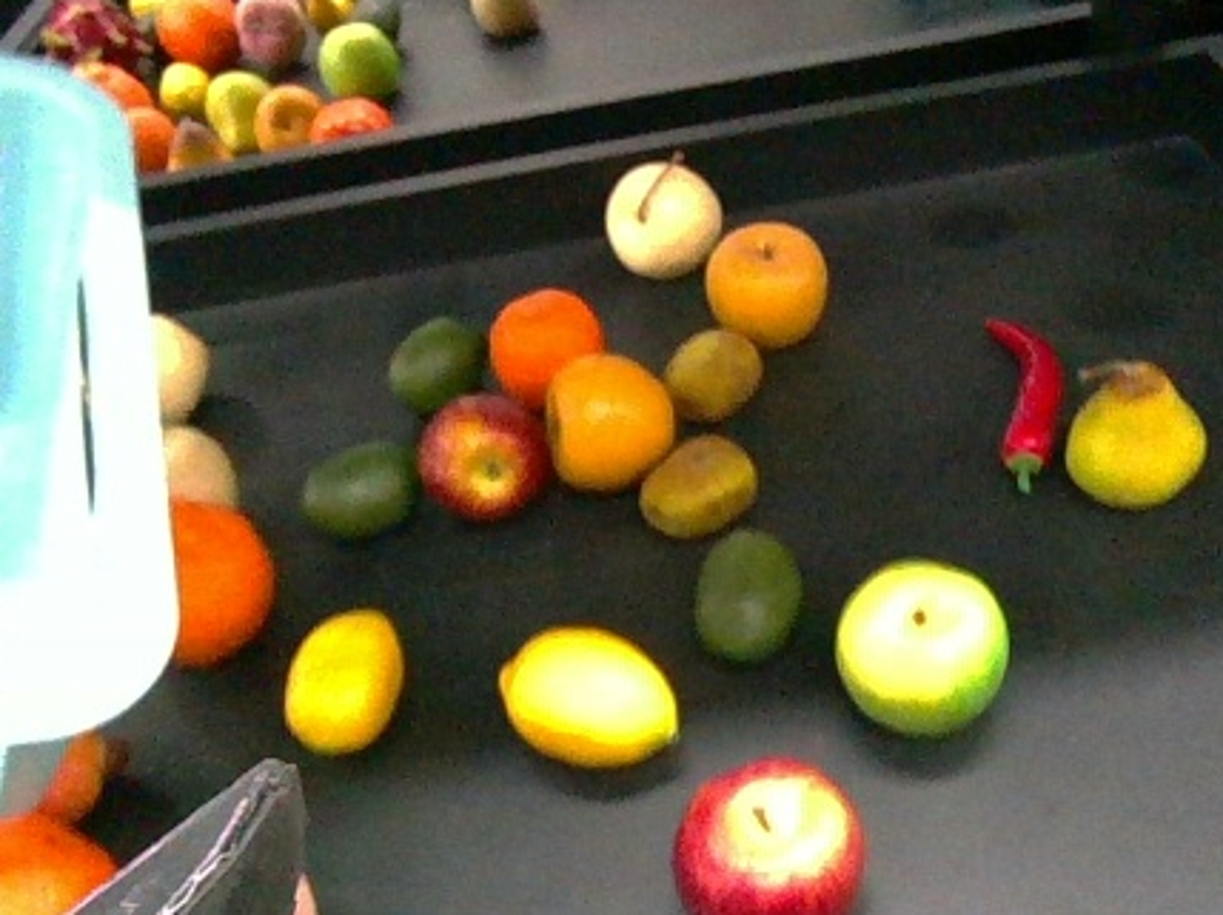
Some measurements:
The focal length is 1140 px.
Query: Pick the item nearer the photo's right edge: the lemon @ <585, 699> or the red apple @ <771, 853>?
Result: the red apple
Query: Taking image rows numbered from the top, is the row of the lemon @ <585, 699> minus the row of the red apple @ <771, 853> negative or positive?
Result: negative
Query: In the picture, if the lemon @ <585, 699> slid a little to the right, would the sideways gap between the lemon @ <585, 699> and the red apple @ <771, 853> widen?
Result: no
